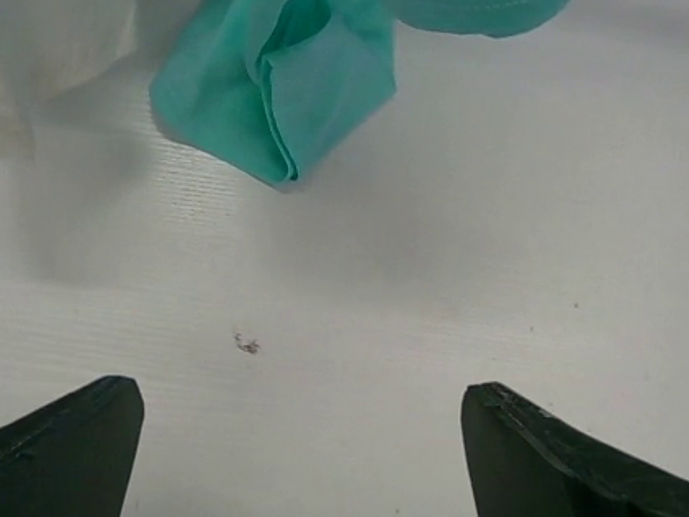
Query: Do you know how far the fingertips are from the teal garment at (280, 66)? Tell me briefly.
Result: The gap between the jaw tips and the teal garment at (280, 66) is about 249 mm.
